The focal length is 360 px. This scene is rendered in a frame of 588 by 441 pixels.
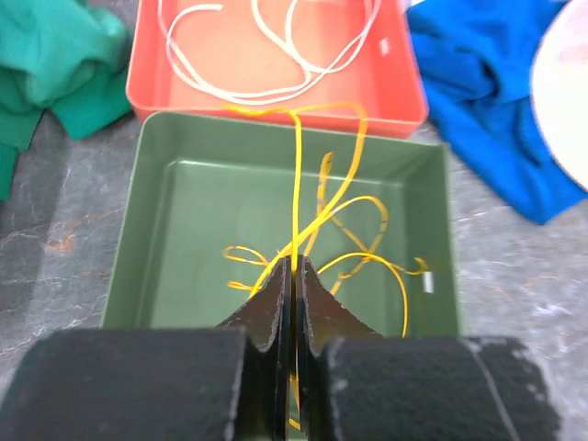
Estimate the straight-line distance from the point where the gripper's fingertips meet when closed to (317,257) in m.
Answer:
0.12

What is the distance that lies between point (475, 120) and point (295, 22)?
0.624 ft

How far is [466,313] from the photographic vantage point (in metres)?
0.28

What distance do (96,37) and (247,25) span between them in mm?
147

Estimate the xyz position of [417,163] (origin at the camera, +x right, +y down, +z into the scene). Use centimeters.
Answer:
(8.8, -4.3, 26.8)

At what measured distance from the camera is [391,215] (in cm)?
28.8

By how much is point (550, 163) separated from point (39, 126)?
1.419 feet

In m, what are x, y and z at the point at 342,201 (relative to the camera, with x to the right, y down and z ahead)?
(0.034, -0.016, 0.286)

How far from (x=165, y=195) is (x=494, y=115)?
0.30 m

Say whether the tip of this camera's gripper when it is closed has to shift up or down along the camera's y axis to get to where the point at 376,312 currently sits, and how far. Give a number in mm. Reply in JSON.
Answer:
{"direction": "down", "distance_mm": 48}

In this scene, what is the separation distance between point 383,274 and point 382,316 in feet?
0.10

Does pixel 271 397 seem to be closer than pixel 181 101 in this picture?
Yes

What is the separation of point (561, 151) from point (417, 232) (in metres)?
0.18

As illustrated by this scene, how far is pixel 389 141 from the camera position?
0.24 meters

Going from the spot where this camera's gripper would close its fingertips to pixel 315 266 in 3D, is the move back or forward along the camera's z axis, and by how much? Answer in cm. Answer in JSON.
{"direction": "forward", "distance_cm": 11.7}

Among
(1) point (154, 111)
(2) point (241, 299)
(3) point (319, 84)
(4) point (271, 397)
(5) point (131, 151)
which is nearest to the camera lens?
(4) point (271, 397)

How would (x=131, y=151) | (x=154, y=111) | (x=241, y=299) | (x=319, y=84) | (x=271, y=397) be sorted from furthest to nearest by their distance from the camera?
(x=319, y=84) > (x=131, y=151) > (x=241, y=299) > (x=154, y=111) > (x=271, y=397)

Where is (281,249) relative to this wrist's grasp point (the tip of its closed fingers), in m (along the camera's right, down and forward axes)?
(-0.011, 0.002, 0.117)

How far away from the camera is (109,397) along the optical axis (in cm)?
3.0

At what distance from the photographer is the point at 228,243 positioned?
0.857ft

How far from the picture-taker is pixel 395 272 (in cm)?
27.2

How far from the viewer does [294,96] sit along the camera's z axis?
309 millimetres

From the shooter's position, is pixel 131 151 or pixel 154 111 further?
pixel 131 151

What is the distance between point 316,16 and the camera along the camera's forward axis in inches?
13.54

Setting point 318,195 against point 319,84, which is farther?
point 319,84

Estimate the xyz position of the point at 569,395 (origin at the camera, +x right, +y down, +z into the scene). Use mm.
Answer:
(204, 131, 269)

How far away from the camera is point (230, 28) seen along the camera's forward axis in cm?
32.1
